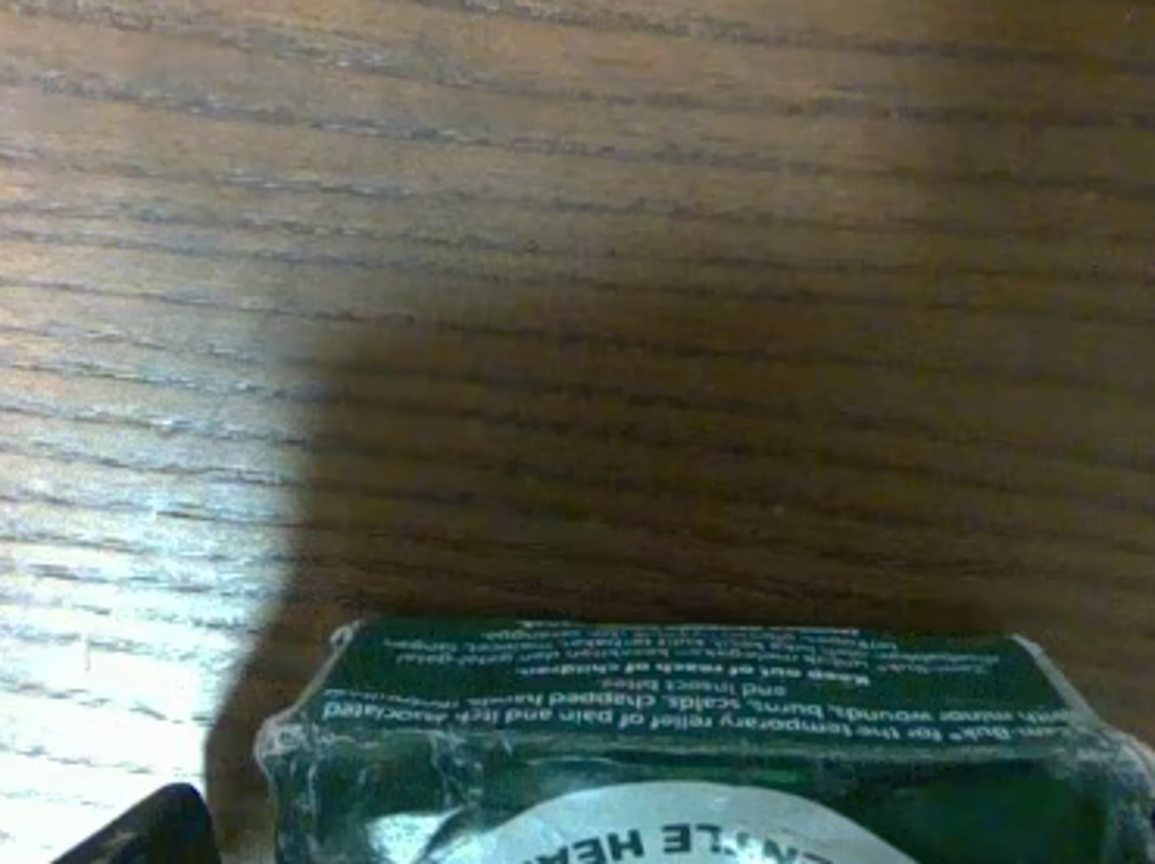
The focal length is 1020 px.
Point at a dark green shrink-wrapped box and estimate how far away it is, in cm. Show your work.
Location: (660, 837)
Edges: (279, 837), (1150, 837)
Size in pixels = 1150 - 279 = 871 px
Physical size ≈ 6.2 cm
Depth = focal length * physical size / size in pixels = 1020 * 6.2 / 871 = 7.3 cm
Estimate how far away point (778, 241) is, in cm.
8.8
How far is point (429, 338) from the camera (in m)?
0.090
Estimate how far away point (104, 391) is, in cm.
9.2
